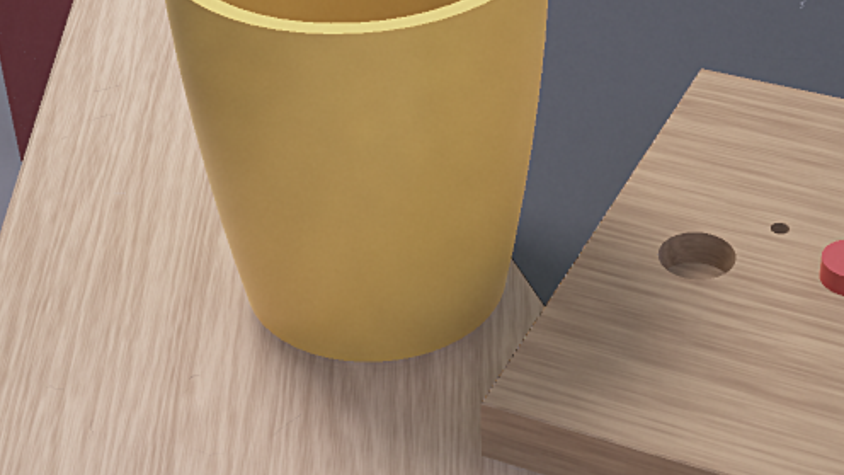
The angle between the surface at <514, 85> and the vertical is 4 deg.
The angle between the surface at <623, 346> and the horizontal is 0 deg.
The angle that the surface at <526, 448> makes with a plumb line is 0 deg.
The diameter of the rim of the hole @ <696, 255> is 20 mm.
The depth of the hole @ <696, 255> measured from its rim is 10 mm.
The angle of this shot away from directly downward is 53 deg.
